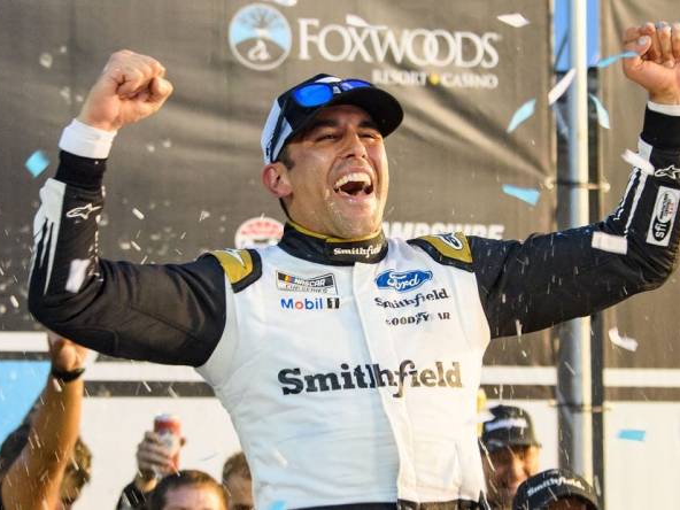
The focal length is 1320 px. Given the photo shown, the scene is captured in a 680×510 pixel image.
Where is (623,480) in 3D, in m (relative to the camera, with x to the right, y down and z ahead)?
(1.10, 0.88, 5.16)

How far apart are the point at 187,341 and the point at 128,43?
2457 millimetres

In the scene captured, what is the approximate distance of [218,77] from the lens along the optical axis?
5.05 m

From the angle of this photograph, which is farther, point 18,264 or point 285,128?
point 18,264

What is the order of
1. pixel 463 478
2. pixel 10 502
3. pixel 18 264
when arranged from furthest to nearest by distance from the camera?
pixel 18 264
pixel 10 502
pixel 463 478

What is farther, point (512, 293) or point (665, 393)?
point (665, 393)

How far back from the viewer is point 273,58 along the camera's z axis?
5.07 meters

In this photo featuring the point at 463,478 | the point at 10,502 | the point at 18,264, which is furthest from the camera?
the point at 18,264

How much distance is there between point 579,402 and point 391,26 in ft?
5.37

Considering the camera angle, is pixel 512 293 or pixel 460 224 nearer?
pixel 512 293

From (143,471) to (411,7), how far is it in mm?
2074

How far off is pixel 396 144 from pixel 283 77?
0.51 meters

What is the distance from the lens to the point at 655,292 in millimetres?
5316

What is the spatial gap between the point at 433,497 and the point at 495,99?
2.84m

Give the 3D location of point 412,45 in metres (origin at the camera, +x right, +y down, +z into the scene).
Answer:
(0.29, -0.83, 5.21)

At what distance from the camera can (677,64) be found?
298 centimetres

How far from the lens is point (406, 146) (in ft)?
17.0

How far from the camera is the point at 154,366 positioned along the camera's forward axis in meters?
4.88

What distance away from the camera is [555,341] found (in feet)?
17.0

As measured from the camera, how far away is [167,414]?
4.85 metres

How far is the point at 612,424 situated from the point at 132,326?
2910 mm

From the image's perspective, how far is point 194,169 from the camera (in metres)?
5.00

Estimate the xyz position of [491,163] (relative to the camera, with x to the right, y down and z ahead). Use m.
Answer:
(0.60, -0.36, 5.21)
